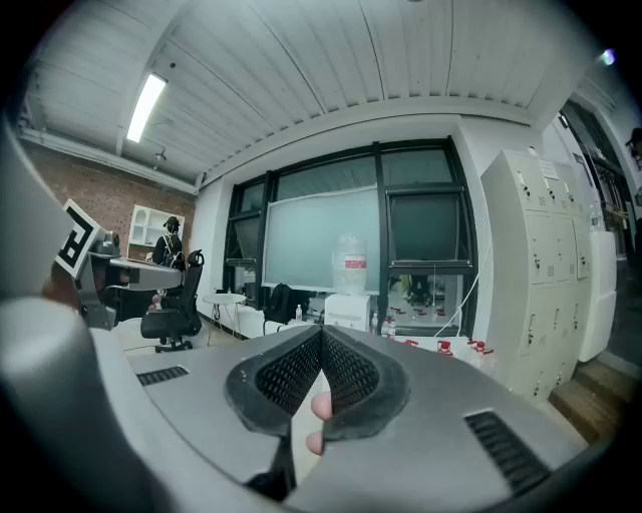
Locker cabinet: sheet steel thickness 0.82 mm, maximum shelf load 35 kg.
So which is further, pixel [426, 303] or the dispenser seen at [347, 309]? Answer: Pixel [426, 303]
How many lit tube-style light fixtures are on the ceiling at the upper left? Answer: There is one lit light fixture there.
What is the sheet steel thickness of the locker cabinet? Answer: The locker cabinet's sheet steel is 0.82 mm thick.
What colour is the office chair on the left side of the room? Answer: The office chair is black.
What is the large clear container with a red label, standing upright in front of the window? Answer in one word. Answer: Bottle
